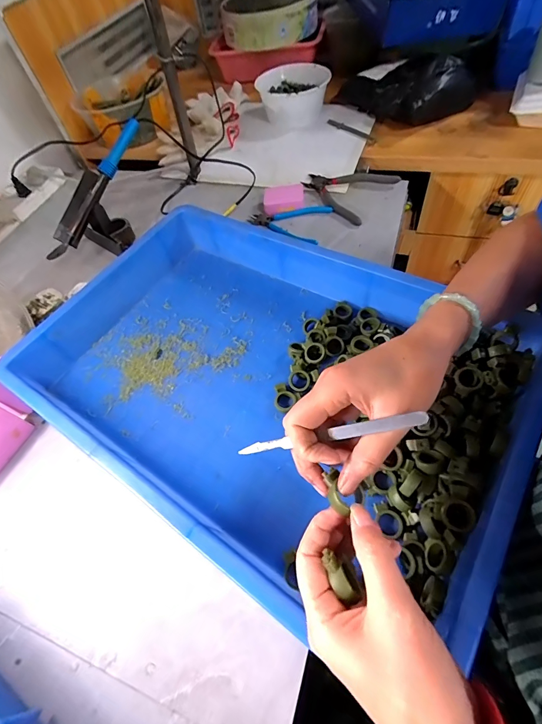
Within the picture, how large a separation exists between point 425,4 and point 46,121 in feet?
2.99

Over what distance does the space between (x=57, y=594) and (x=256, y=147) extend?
2.835 ft

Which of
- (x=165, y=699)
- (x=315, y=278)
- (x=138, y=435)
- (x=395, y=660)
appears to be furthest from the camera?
(x=315, y=278)

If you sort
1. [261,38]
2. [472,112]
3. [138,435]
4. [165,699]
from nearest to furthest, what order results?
[165,699], [138,435], [472,112], [261,38]

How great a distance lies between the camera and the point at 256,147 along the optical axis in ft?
2.57

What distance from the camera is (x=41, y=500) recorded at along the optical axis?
16.76 inches

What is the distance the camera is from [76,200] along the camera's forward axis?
0.61 meters

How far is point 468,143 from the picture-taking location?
2.228 feet

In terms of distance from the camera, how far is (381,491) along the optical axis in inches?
13.89

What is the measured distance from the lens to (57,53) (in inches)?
32.83

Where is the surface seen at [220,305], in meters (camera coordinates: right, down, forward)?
(-0.079, -0.087, 0.535)

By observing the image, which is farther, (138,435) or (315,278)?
(315,278)

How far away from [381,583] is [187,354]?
37.1cm

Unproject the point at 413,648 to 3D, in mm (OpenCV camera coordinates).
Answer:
(75, 150, 182)

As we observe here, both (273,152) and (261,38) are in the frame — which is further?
(261,38)

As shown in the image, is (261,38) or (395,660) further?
(261,38)

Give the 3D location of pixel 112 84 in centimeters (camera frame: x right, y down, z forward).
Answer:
(-42.0, -73.3, 91.0)

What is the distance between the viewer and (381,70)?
781mm

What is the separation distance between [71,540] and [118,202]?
0.70 meters

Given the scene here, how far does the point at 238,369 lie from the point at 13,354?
28.6 centimetres

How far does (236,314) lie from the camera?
1.705ft

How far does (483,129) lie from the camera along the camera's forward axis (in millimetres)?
709

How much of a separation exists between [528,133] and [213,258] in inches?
26.29
